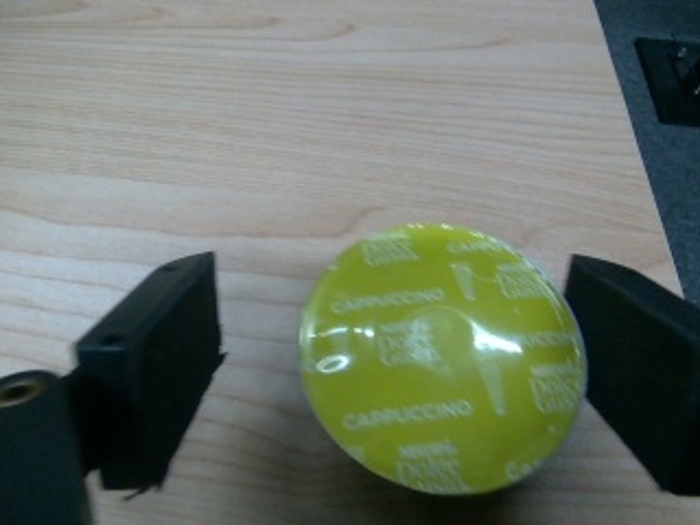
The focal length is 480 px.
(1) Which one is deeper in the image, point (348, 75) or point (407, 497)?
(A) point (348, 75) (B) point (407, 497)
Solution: A
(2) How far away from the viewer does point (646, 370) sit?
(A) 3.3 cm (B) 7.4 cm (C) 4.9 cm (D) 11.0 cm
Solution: B
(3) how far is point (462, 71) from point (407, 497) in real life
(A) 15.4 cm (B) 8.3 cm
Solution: A
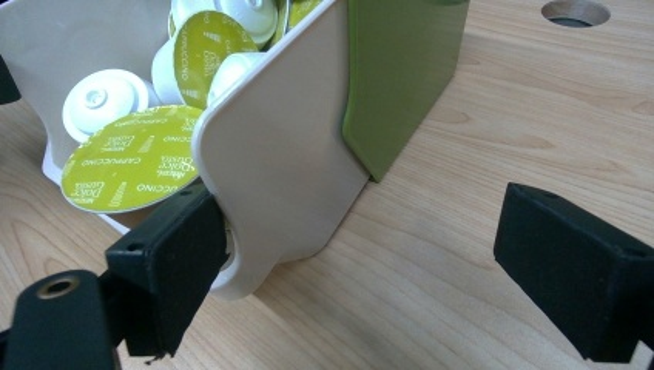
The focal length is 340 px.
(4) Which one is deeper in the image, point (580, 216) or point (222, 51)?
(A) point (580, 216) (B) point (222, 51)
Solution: B
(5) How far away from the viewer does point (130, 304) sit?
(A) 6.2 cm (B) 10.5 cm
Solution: A
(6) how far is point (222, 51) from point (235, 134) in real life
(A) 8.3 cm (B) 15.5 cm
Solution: A
